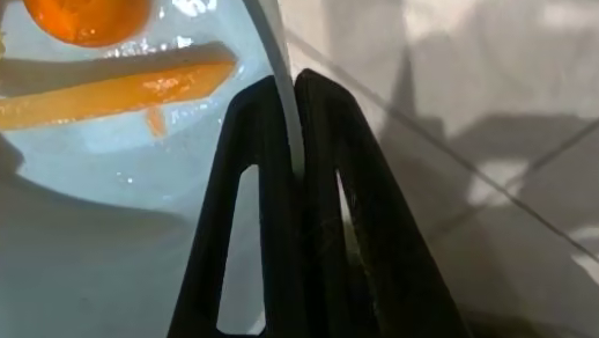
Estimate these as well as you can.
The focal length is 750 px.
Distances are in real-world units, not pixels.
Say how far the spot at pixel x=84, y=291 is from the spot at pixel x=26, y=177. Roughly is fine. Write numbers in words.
twenty-eight millimetres
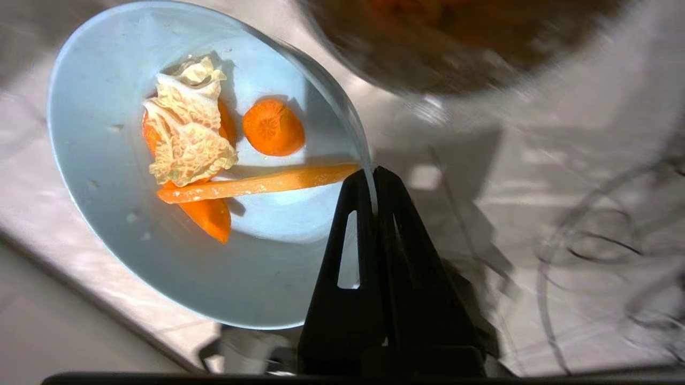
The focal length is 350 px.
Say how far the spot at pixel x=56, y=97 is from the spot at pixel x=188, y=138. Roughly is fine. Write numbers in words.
forty-two millimetres
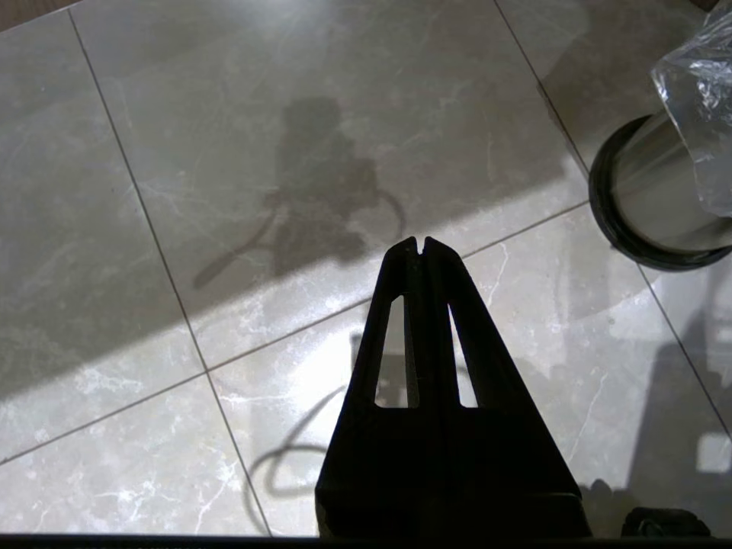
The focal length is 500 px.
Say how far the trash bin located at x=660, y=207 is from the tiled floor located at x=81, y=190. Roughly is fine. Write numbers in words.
seven hundred seventy-two millimetres
